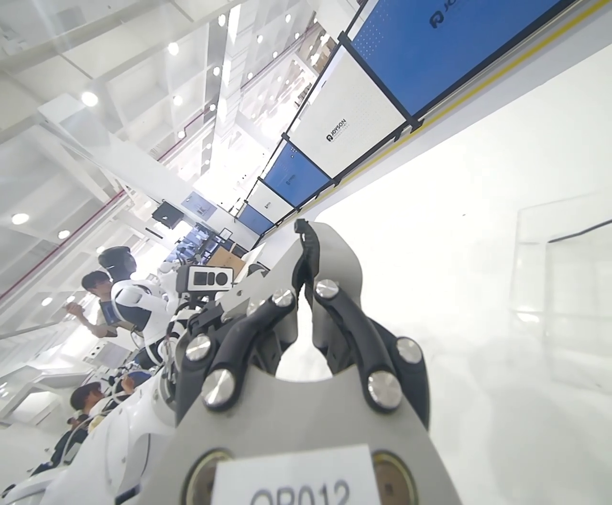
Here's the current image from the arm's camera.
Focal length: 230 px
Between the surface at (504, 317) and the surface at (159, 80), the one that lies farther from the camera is the surface at (159, 80).
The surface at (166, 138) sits 17 feet from the camera.
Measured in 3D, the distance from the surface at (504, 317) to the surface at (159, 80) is 22 feet.
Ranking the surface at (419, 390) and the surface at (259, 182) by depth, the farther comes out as the surface at (259, 182).
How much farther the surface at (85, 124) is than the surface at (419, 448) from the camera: 12 feet.
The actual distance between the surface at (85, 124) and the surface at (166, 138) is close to 6 feet.
